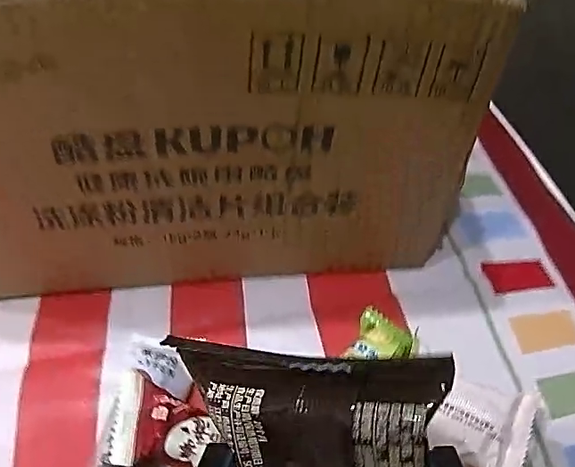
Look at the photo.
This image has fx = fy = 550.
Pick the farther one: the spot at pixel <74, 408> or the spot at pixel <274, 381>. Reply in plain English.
Measured from the camera, the farther of the spot at pixel <74, 408> and the spot at pixel <274, 381> is the spot at pixel <74, 408>.
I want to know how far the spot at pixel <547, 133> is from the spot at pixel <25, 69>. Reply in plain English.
From the spot at pixel <547, 133> to the spot at pixel <25, 69> it is 72 centimeters.
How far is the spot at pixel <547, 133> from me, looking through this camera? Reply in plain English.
The spot at pixel <547, 133> appears at a camera distance of 71 centimeters.
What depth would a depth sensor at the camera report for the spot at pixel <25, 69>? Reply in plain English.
The camera's distance to the spot at pixel <25, 69> comes out to 16 centimeters.
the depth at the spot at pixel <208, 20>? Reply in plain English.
The estimated depth of the spot at pixel <208, 20> from the camera is 16 centimeters.
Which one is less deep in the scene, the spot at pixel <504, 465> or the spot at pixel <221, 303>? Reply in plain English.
When the spot at pixel <504, 465> and the spot at pixel <221, 303> are compared by distance to the camera, the closer is the spot at pixel <504, 465>.
